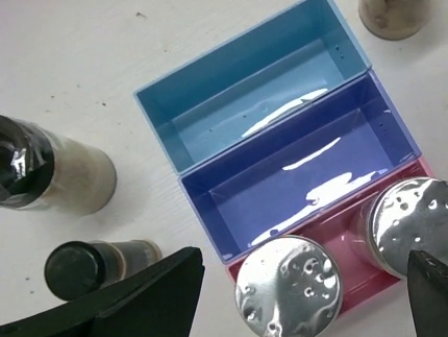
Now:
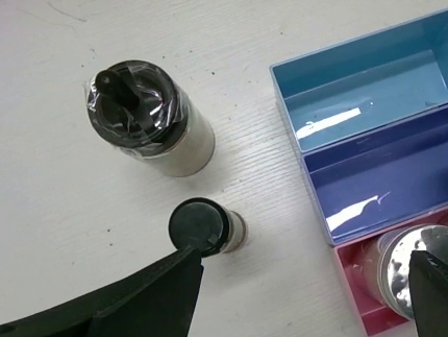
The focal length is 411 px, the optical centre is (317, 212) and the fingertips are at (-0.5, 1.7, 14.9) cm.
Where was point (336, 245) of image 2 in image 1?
[227, 265]
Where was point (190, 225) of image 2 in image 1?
[63, 272]
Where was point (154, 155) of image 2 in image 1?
[27, 205]
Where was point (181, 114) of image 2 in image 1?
[40, 160]
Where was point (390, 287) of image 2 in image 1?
[242, 310]
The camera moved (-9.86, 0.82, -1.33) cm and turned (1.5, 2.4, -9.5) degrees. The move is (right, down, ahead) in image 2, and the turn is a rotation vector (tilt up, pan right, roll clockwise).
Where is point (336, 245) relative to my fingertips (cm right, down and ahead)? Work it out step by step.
Match in image 1: (227, 265)
Lens distortion: small
Corrected for the turn = (227, 265) rotated by (-1.5, -2.4, 9.5) degrees = (200, 259)
Shift in x = 200 - 336 = -136 px
Pixels from centre = 200 - 317 = -117 px
Depth = (focal length * move right - pixels from centre * move ahead) / shift = (411 * (-9.86) - (-117) * (-1.33)) / (-136) = (-4052.46 - 155.61) / (-136) = -4208.07 / (-136) = 30.9 cm
Right of the camera = (x - centre x) * depth / focal length = (336 - 317) * 30.9 / 411 = 1.4 cm
Down from the camera = (y - centre y) * depth / focal length = (245 - 212) * 30.9 / 411 = 2.5 cm
Offset = (right, down, depth) - fingertips = (1.4, 2.5, 30.9) - (-0.5, 1.7, 14.9) = (1.9, 0.8, 16.0) cm
Between the fingers? no
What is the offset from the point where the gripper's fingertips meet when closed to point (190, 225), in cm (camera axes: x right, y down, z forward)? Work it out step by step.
Match in image 1: (63, 272)
Lens distortion: small
Corrected for the turn = (63, 272) rotated by (-1.5, -2.4, 9.5) degrees = (30, 239)
Shift in x = 30 - 190 = -160 px
Pixels from centre = 30 - 317 = -287 px
Depth = (focal length * move right - pixels from centre * move ahead) / shift = (411 * (-9.86) - (-287) * (-1.33)) / (-160) = (-4052.46 - 381.71) / (-160) = -4434.17 / (-160) = 27.7 cm
Right of the camera = (x - centre x) * depth / focal length = (190 - 317) * 27.7 / 411 = -8.6 cm
Down from the camera = (y - centre y) * depth / focal length = (225 - 212) * 27.7 / 411 = 0.9 cm
Offset = (right, down, depth) - fingertips = (-8.6, 0.9, 27.7) - (-0.5, 1.7, 14.9) = (-8.1, -0.8, 12.8) cm
Between the fingers? no
